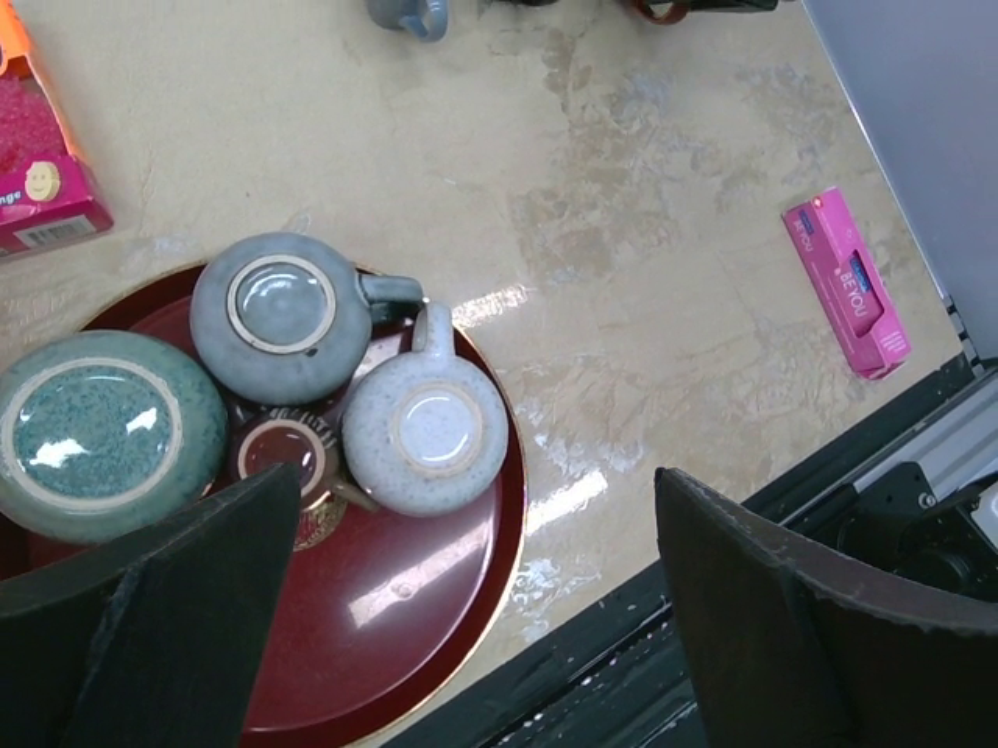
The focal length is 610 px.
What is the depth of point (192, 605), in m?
0.096
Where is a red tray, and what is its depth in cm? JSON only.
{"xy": [393, 600], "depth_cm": 39.2}
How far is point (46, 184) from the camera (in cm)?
33.0
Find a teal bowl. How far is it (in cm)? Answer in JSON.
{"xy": [113, 421], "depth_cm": 28.2}
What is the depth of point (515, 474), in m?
0.412
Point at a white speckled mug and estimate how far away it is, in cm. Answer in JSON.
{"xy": [424, 419], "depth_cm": 32.8}
